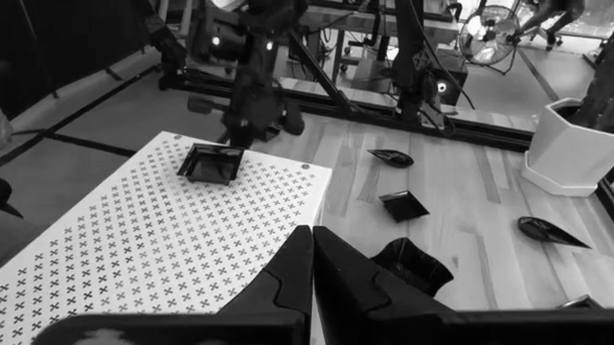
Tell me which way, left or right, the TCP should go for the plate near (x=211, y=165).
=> left
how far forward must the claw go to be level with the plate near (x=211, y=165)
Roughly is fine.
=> roughly 268 mm
